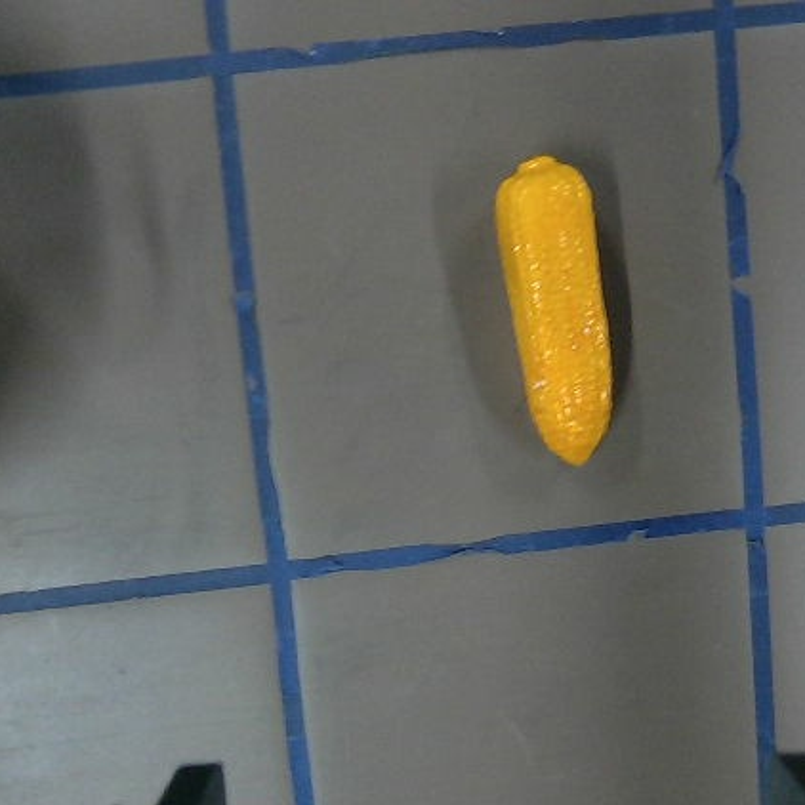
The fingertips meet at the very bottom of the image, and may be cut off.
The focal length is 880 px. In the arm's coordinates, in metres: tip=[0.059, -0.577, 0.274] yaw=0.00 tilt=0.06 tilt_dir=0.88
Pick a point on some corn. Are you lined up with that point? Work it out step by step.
Corn: pixel (544, 201)
Spot straight below the gripper: (429, 551)
Offset right in the image ≈ 0.050 m
Offset up in the image ≈ 0.157 m
Image right, in the arm's axes = (cos(yaw), sin(yaw)) = (cos(0.00), sin(0.00)) = (1.000, 0.000)
Image up, in the arm's axes = (-sin(yaw), cos(yaw)) = (0.000, 1.000)
Move = offset right × image right + offset up × image up = 0.050 × (1.000, 0.000) + 0.157 × (0.000, 1.000) = (0.050, 0.157) m
Target = tip + move = (0.059, -0.577) + (0.050, 0.157) = (0.109, -0.420) m
Distance to move = √(0.050² + 0.157²) = 0.165 m
Lined up (within 0.02 m)? 0.165 ≥ 0.02, so no
